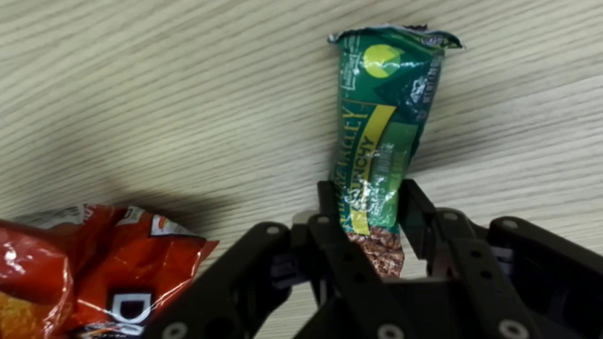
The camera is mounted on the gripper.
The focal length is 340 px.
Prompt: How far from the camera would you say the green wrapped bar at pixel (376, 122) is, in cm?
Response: About 14.1 cm.

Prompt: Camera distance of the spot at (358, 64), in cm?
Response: The camera is 13.3 cm from the spot at (358, 64).

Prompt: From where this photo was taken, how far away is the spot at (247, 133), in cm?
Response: It's roughly 18.8 cm from the lens.

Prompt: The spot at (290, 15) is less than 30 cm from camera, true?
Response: Yep

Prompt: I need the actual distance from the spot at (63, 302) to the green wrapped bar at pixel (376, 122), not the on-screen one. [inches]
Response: The distance is about 6.9 in.

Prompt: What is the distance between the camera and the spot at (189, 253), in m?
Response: It's 0.188 m away.

